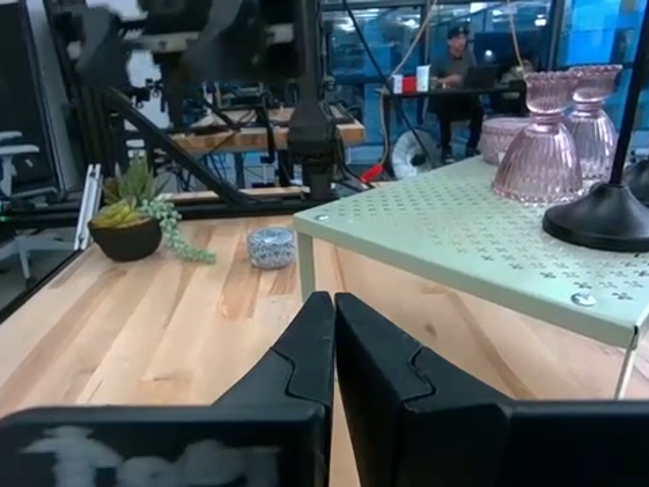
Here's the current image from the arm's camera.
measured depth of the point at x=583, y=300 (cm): 19.7
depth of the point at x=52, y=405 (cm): 34.2
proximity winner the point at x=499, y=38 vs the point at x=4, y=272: point at x=4, y=272
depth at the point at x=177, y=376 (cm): 37.1
